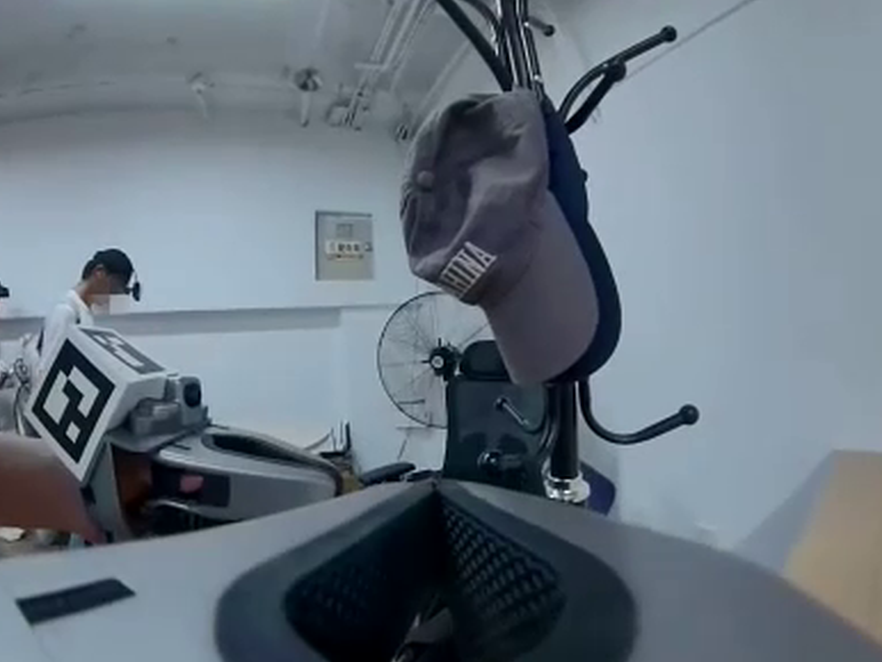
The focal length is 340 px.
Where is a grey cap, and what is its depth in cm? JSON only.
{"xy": [490, 236], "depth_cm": 25.4}
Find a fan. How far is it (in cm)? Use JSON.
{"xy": [428, 334], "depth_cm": 204.6}
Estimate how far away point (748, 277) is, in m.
0.85
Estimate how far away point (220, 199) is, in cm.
230.2
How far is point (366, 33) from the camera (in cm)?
192.9
